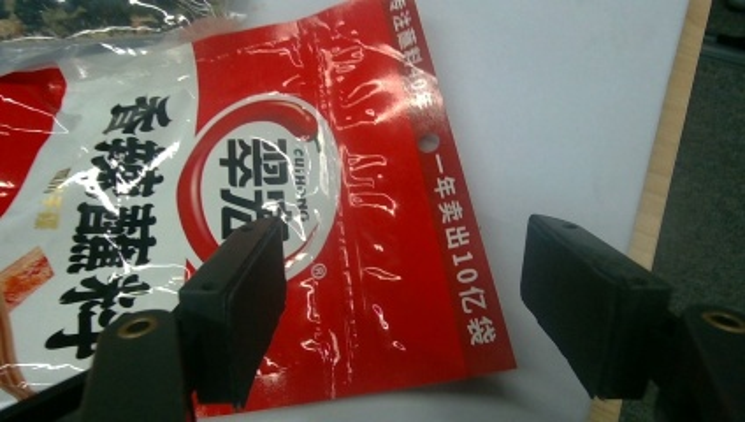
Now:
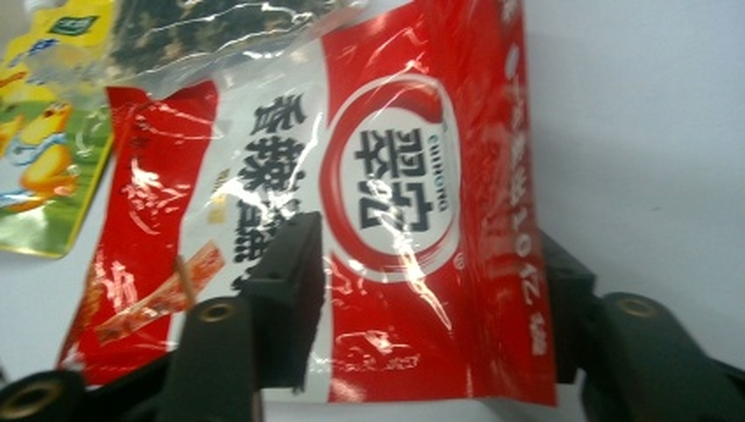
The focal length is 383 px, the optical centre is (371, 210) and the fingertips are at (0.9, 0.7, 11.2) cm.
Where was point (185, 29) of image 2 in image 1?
[26, 5]
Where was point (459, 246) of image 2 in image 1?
[319, 256]
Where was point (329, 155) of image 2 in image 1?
[192, 161]
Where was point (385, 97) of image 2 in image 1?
[257, 111]
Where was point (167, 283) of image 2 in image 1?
out of view
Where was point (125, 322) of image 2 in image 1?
out of view
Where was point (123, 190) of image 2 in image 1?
out of view
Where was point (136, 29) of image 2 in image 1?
out of view
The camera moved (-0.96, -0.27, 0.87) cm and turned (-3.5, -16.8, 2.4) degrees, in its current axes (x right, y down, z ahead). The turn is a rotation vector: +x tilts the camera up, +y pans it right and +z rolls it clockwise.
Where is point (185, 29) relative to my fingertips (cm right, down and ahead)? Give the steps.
Same point in image 1: (26, 5)
Lens distortion: small, but the shift is too small to rely on once the turn is undone
Depth ~ 20.4 cm
Right of the camera ~ -10.0 cm
Down from the camera ~ -9.8 cm
From the fingertips = (right, down, depth) - fingertips = (-10.0, -9.8, 20.4) - (0.9, 0.7, 11.2) = (-10.9, -10.5, 9.2) cm
Between the fingers? no
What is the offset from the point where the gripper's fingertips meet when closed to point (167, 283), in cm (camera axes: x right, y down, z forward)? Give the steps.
Same point in image 1: out of view, so can't triangulate
Depth ~ 15.2 cm
Right of the camera = (x - centre x) * depth / focal length = (167 - 371) * 15.2 / 383 = -8.1 cm
Down from the camera = (y - centre y) * depth / focal length = (283 - 210) * 15.2 / 383 = 2.9 cm
From the fingertips = (right, down, depth) - fingertips = (-8.1, 2.9, 15.2) - (0.9, 0.7, 11.2) = (-9.0, 2.2, 4.0) cm
Between the fingers? no
